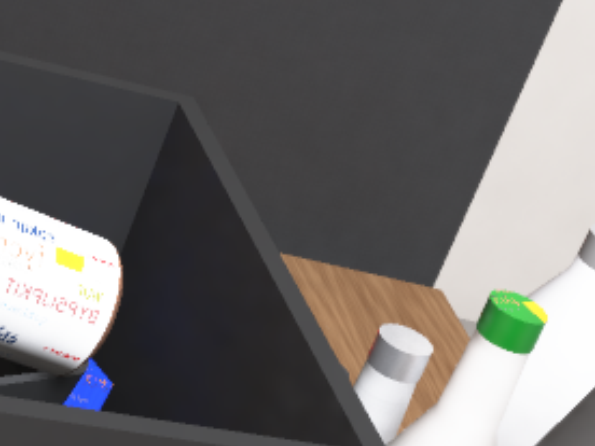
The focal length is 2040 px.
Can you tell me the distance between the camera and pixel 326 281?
5.444ft

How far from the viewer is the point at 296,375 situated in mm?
1037

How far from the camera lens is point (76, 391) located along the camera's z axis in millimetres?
1163

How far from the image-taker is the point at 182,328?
1.187 m

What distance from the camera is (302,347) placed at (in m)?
1.036

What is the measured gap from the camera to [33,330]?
39.77 inches
